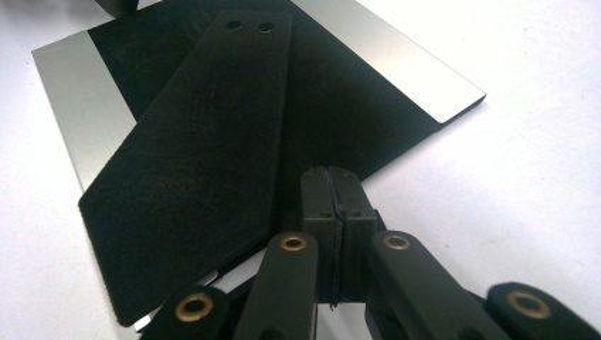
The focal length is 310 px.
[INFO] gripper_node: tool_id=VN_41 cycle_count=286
How far does the camera sit from point <540, 67>?

Roughly 5.6 inches.

Do you think point <94, 152> or point <335, 247> is closer to the camera?

Point <335, 247>.

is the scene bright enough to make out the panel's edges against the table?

Yes, the white surface is well lit and the panel's edges stand out clearly.

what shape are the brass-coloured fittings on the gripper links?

They're round, like small rings.

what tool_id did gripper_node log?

The logged tool_id is VN_41.

The black felt-like strip near <199, 157> is how far from the camera?

Roughly 4.1 inches.

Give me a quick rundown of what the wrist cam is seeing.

A flat panel with a black felt-like middle and silver bands on two sides is lying on a white surface, with a black flap attached to it by two dark fasteners. It looks like the back of a picture frame. The black gripper fingers are closed together in front of it at the bottom of the view.

